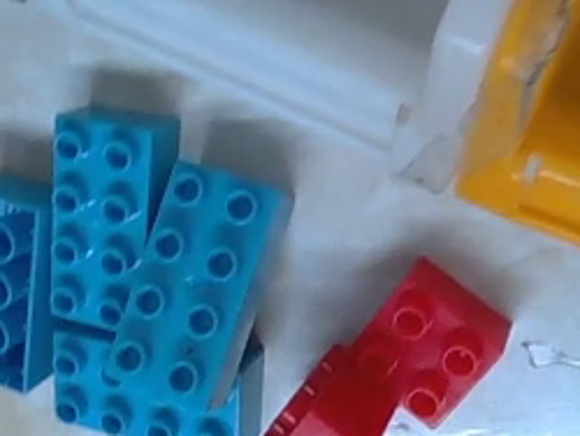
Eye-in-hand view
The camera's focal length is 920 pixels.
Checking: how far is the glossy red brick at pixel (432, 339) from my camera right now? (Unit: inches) Approximately 9.4in.
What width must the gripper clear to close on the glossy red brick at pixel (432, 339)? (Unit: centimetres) Approximately 3.0cm.
